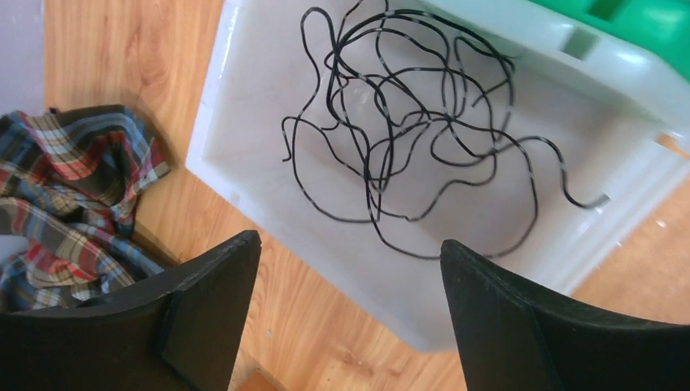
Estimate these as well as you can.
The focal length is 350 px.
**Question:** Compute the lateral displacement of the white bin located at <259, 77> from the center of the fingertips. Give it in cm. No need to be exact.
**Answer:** Left by 5 cm.

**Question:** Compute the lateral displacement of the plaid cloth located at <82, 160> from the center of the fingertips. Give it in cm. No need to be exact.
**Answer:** Left by 22 cm.

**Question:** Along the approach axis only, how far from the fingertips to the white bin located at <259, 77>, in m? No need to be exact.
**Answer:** 0.07 m.

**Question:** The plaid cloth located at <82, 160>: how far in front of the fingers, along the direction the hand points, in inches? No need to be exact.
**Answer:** 5 in.

